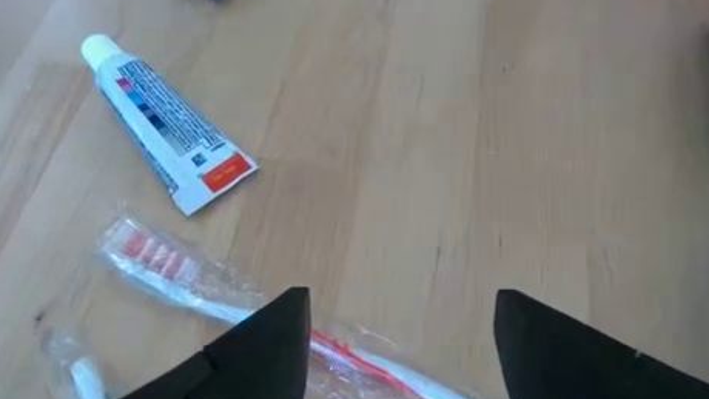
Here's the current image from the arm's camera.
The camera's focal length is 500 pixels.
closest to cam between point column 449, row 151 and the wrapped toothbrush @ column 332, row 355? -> the wrapped toothbrush @ column 332, row 355
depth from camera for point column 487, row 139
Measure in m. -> 0.223 metres
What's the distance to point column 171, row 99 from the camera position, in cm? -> 22.5 centimetres
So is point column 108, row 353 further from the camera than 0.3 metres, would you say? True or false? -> false
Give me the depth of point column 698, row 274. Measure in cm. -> 18.6 centimetres
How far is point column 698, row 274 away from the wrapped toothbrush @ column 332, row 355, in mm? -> 143 millimetres
